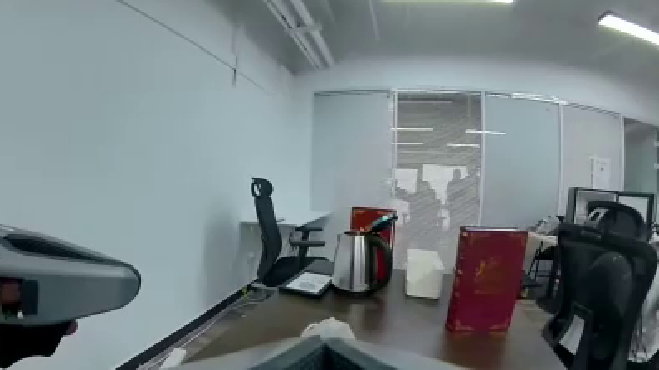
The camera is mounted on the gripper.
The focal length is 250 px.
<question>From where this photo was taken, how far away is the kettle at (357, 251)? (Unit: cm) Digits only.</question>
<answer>79.6</answer>
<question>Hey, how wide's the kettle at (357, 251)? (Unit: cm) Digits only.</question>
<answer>19.1</answer>
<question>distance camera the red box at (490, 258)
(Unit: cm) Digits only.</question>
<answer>54.2</answer>
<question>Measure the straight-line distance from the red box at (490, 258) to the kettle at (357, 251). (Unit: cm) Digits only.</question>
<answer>39.2</answer>
